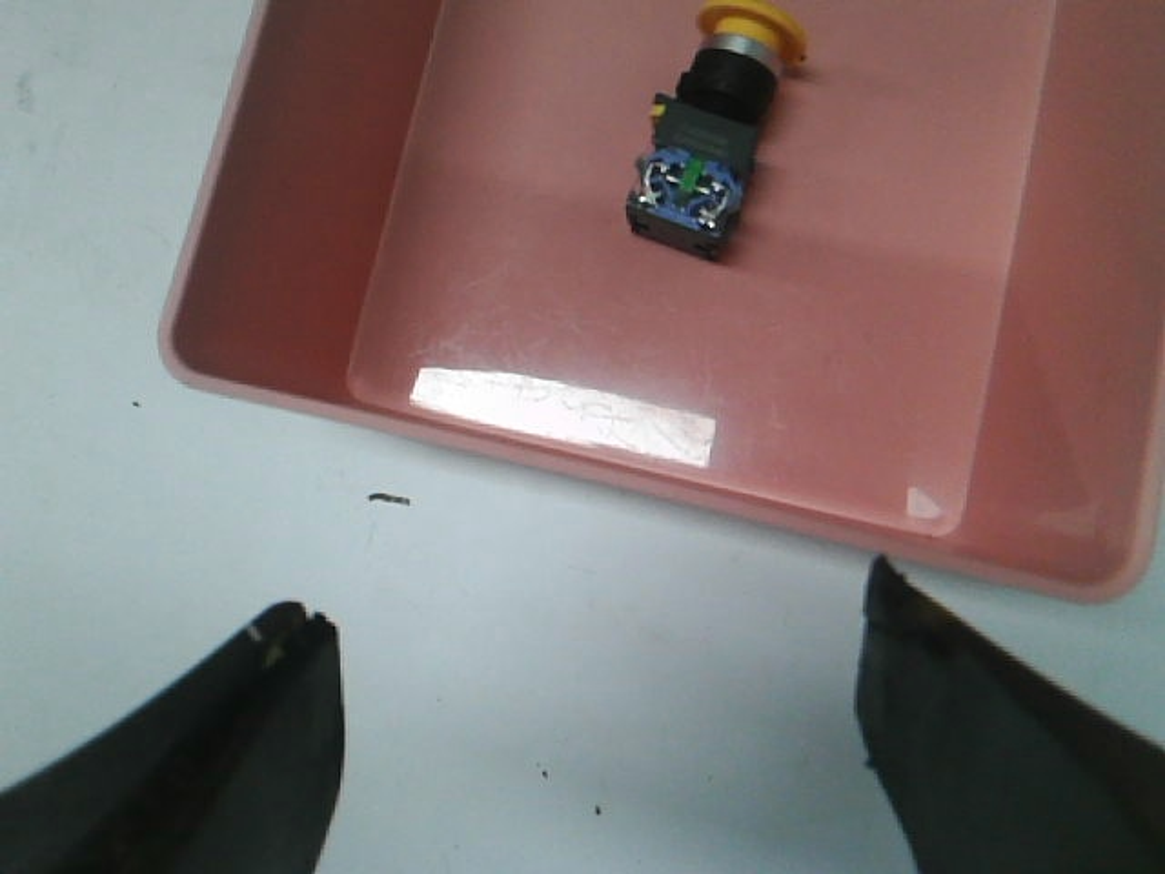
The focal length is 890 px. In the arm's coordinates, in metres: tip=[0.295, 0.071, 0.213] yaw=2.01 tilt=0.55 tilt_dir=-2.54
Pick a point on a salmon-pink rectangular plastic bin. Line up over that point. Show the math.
Salmon-pink rectangular plastic bin: at (912, 368)
Spot straight below the gripper: (653, 614)
Offset right in the picture ≈ 0.091 m
Offset up in the picture ≈ 0.081 m
Picture right, in the arm's axes = (cos(yaw), sin(yaw)) = (cos(2.01), sin(2.01)) = (-0.425, 0.905)
Picture up, in the arm's axes = (-sin(yaw), cos(yaw)) = (-0.905, -0.425)
Move = offset right × picture right + offset up × picture up = 0.091 × (-0.425, 0.905) + 0.081 × (-0.905, -0.425) = (-0.112, 0.048) m
Target = tip + move = (0.295, 0.071) + (-0.112, 0.048) = (0.183, 0.119) m
Distance to move = √((-0.112)² + 0.048²) = 0.122 m
Lined up already (within 0.02 m)? 0.122 ≥ 0.02, so no
